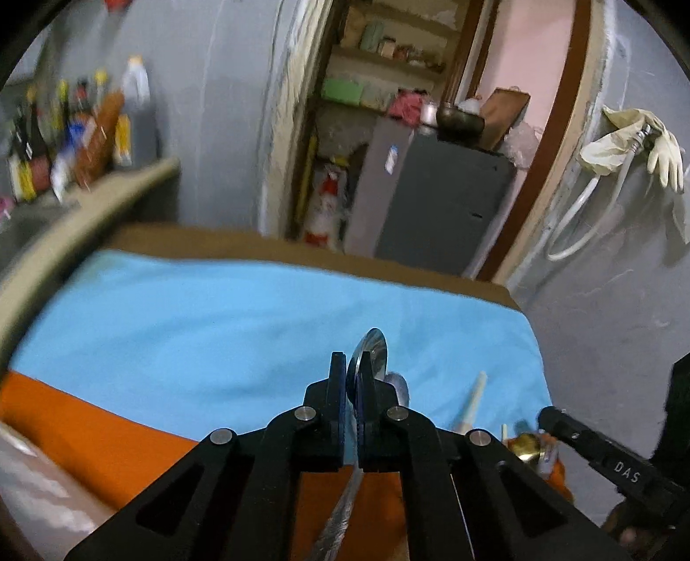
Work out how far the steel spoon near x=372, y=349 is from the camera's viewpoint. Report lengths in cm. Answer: 13 cm
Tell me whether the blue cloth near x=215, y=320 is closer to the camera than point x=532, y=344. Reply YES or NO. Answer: YES
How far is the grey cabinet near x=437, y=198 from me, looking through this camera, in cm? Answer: 95 cm
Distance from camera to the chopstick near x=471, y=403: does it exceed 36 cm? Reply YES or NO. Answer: NO
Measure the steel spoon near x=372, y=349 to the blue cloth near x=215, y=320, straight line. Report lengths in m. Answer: 0.12 m
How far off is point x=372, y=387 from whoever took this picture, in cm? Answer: 9 cm
